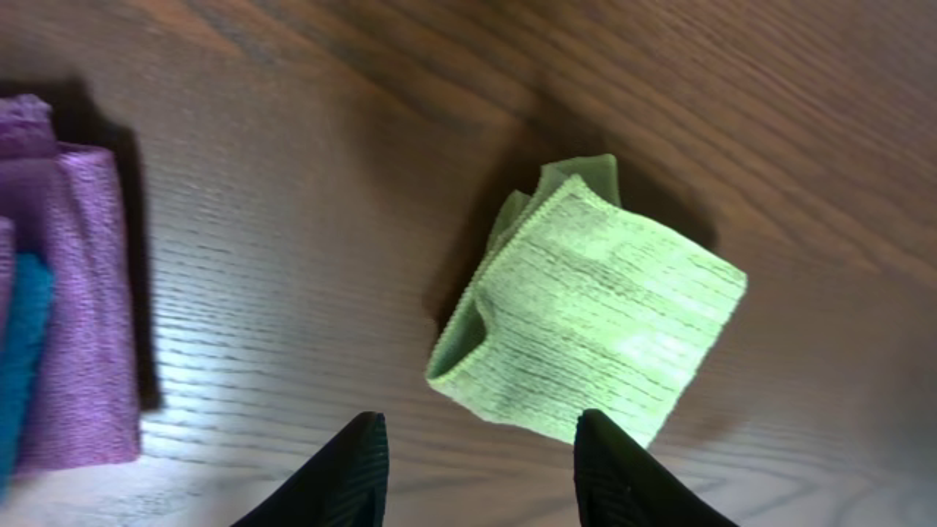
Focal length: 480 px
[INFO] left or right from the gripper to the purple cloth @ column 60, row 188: left
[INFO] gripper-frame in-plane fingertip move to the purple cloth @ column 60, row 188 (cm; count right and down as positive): [-13.3, -2.7]
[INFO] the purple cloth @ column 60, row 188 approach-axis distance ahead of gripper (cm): 7.7
